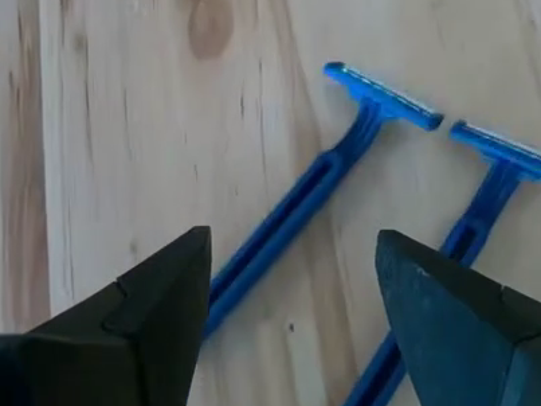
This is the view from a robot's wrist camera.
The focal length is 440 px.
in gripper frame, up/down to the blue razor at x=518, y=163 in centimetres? Up by 1.5 cm.
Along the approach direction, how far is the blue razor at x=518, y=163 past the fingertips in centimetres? 2.9 cm.
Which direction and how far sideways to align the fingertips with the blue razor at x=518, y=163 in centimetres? Right by 7.0 cm.
